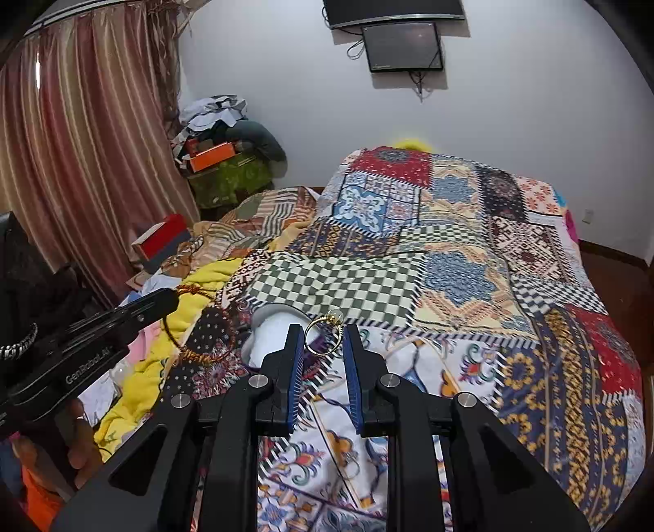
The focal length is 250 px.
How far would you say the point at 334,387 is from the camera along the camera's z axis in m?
0.25

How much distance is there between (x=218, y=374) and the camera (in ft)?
0.97

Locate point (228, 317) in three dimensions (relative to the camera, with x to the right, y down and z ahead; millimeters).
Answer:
(-133, 69, 353)

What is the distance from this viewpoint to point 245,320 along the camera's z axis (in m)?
0.34

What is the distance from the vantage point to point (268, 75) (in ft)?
4.15

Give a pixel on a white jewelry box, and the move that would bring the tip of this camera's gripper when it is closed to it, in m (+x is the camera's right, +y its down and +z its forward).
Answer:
(269, 327), offset (-0.063, 0.036, 0.183)

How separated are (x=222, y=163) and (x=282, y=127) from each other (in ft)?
1.59

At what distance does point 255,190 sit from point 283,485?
66.17 inches

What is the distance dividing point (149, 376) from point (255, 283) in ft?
0.99

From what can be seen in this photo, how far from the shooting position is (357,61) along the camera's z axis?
103.2 centimetres

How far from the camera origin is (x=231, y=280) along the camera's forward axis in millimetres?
448

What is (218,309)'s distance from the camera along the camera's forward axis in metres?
0.38

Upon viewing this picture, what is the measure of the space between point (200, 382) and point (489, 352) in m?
0.37

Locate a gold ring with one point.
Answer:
[323,336]

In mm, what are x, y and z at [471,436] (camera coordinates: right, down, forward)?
(40, 43, 46)

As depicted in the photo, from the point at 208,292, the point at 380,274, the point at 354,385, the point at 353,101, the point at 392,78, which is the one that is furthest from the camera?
the point at 353,101

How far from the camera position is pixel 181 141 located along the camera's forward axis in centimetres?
149.6

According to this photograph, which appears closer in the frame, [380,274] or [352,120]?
[380,274]

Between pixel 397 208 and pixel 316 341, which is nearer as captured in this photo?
pixel 316 341
